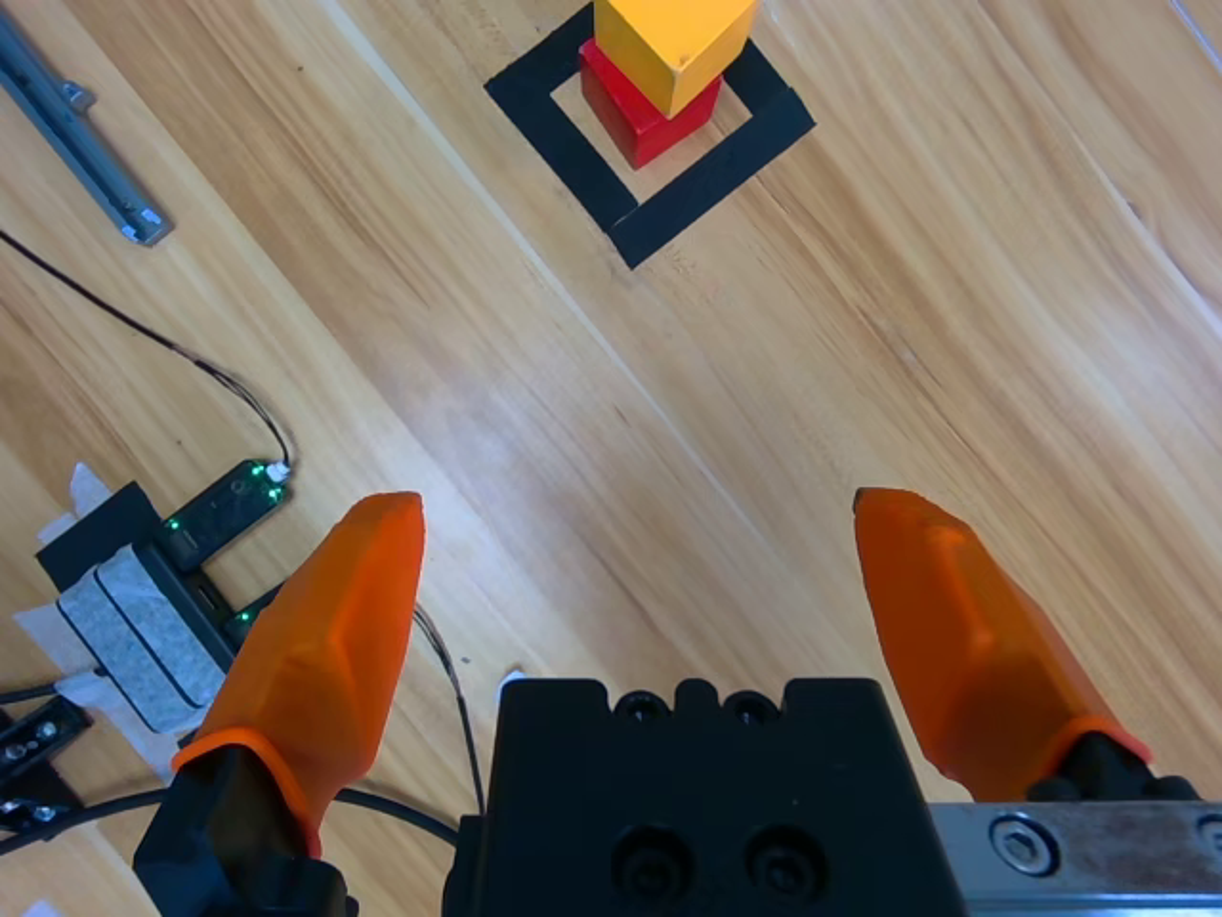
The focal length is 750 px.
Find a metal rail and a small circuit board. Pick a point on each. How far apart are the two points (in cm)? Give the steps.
Metal rail: at (77, 134), depth ≈ 30.5 cm
Small circuit board: at (201, 518), depth ≈ 31.6 cm
Difference across the image ≈ 16.5 cm
Depth difference = 31.6 - 30.5 = 1.1 cm
Straight-line distance = √(difference across the image² + depth difference²) = √(16.5² + 1.1²) = 16.5 cm
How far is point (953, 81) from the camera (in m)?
0.323
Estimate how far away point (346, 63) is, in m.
0.319
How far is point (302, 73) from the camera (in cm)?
31.9
